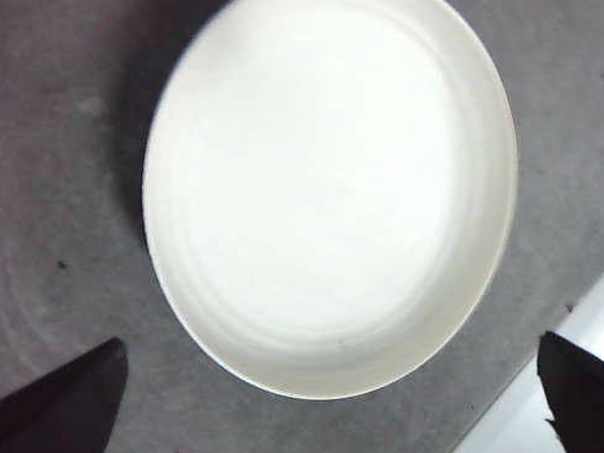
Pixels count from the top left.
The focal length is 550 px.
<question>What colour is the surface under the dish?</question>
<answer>The surface is grey.</answer>
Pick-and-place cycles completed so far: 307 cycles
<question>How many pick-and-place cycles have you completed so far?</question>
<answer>I have completed 307 cycles so far.</answer>
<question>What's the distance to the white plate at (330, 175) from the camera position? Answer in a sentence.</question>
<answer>From where the picture was taken, the white plate at (330, 175) is about 0.288 m away.</answer>
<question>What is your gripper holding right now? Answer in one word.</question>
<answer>Nothing</answer>
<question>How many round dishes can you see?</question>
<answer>Just one.</answer>
